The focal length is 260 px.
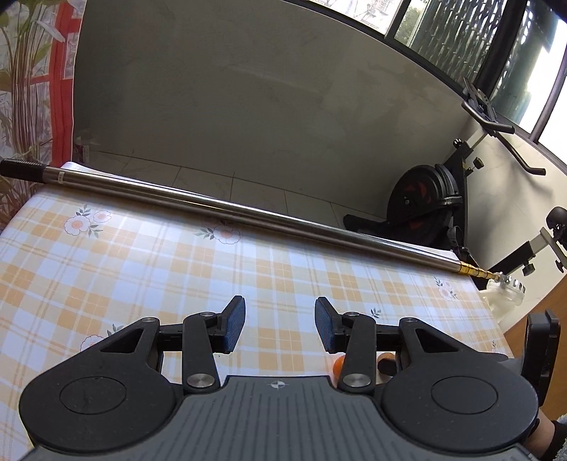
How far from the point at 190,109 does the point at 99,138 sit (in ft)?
1.836

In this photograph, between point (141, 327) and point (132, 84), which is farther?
point (132, 84)

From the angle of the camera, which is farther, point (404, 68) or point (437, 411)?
point (404, 68)

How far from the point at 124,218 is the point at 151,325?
0.929 feet

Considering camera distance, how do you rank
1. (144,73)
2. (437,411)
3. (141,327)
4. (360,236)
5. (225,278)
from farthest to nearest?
(144,73) > (360,236) > (225,278) > (141,327) > (437,411)

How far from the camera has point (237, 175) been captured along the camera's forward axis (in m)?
1.406

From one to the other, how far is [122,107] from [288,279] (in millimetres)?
1297

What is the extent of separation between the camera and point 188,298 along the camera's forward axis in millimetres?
269

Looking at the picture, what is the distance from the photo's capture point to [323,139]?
130.0 cm

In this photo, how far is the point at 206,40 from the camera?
913mm

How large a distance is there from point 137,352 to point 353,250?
0.404 meters

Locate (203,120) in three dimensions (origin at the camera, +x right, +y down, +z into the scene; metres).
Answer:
(-0.368, -0.587, 1.180)

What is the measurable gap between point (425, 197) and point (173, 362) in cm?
128.8

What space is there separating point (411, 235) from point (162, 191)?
1.200 meters

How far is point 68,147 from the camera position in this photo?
61.0cm

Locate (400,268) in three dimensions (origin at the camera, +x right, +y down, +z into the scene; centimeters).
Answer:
(22.3, 5.3, 44.7)

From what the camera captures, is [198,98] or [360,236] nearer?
[360,236]

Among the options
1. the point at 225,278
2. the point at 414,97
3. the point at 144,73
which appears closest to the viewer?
the point at 225,278

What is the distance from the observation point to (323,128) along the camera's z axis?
125.7cm

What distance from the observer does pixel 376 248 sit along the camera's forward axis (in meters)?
0.440

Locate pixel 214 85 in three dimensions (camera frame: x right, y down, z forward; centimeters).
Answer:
(-29.9, -72.0, 106.8)

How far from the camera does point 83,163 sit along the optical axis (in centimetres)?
105.2

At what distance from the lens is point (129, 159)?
1225 mm
